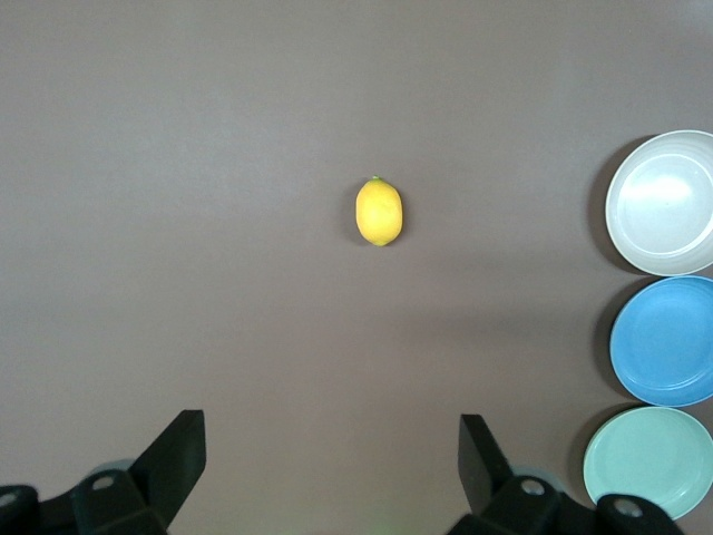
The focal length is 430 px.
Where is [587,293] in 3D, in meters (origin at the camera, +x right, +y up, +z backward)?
(0.336, -0.032, -0.635)

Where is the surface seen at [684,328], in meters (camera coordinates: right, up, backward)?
(0.481, -0.083, -0.634)

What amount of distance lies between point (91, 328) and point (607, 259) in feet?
2.544

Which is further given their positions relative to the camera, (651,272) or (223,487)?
(223,487)

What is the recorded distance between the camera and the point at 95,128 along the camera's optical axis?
603 mm

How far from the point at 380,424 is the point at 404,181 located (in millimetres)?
371

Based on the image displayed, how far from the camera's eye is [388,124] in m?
0.600

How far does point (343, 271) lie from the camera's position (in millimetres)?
633

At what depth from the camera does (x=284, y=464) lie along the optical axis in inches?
26.85

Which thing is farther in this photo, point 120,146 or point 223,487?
point 223,487

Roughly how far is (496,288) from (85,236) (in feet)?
1.995

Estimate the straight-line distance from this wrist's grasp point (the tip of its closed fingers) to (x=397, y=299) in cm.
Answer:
48.0

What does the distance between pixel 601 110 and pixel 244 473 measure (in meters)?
0.757

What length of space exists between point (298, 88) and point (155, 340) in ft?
1.397

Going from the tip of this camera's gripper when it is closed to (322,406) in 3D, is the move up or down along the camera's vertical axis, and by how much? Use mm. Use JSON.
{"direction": "down", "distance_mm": 145}

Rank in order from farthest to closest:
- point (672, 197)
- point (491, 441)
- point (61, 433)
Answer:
1. point (61, 433)
2. point (672, 197)
3. point (491, 441)

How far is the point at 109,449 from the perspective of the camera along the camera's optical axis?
0.681 meters

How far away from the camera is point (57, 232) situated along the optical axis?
62.7 cm

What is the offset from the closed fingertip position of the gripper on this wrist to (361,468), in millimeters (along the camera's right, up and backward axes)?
(13, -249, -518)

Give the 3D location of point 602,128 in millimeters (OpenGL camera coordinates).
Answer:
(338, 200, -598)

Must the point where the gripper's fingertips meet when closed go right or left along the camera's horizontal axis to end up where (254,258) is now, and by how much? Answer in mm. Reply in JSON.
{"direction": "left", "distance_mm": 144}

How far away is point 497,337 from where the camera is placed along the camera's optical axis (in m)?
0.647

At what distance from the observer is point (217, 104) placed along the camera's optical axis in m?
0.597

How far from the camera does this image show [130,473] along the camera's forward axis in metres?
0.114

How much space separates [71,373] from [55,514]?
68.2 centimetres

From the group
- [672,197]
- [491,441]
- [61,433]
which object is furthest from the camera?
[61,433]

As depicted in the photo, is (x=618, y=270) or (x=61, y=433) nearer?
(x=618, y=270)
